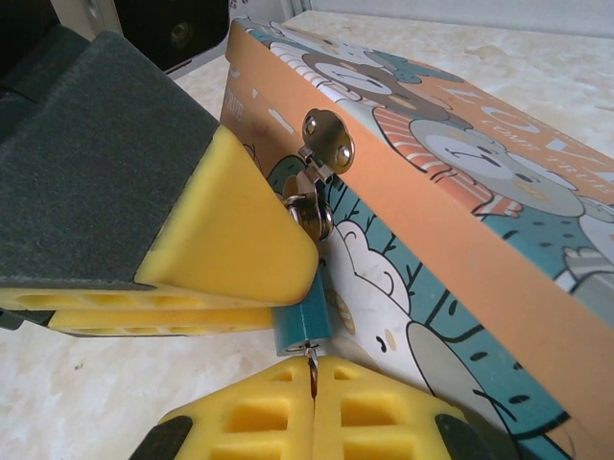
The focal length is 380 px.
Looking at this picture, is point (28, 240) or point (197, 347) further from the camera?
point (197, 347)

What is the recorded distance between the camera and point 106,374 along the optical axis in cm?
22.4

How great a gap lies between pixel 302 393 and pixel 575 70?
387mm

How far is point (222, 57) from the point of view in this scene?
0.577 meters

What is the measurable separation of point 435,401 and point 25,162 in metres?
0.083

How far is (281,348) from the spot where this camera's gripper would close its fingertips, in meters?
0.010

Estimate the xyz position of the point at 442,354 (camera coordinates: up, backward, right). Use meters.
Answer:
(-0.023, -0.072, 0.026)

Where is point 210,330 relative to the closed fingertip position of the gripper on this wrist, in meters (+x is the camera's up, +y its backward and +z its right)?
(0.007, -0.017, -0.029)

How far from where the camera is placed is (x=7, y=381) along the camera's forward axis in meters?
0.238

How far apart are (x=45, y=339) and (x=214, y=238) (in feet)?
0.839

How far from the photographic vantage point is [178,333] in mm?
114

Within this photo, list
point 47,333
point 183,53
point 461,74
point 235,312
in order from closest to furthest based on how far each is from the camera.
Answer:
point 235,312, point 183,53, point 47,333, point 461,74

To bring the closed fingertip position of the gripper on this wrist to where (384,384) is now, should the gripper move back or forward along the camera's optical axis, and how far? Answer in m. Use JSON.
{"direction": "back", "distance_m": 0.019}

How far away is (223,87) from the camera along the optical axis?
1.611 ft

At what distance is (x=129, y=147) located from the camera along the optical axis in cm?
6.9

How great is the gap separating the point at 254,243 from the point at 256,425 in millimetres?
35

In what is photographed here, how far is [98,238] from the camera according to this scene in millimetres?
63

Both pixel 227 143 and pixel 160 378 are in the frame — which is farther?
pixel 160 378

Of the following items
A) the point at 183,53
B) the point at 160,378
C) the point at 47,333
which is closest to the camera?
the point at 183,53

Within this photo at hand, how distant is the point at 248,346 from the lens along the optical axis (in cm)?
21.4

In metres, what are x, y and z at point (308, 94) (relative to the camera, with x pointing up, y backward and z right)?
(0.036, -0.096, 0.000)

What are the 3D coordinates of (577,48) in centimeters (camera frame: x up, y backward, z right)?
(17.4, -34.9, 25.2)

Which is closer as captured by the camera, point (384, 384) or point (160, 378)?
point (384, 384)

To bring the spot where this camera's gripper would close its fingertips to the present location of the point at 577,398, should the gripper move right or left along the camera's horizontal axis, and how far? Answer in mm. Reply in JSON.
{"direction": "right", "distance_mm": 36}

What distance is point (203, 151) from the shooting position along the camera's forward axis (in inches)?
2.92

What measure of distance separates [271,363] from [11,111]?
16.9cm
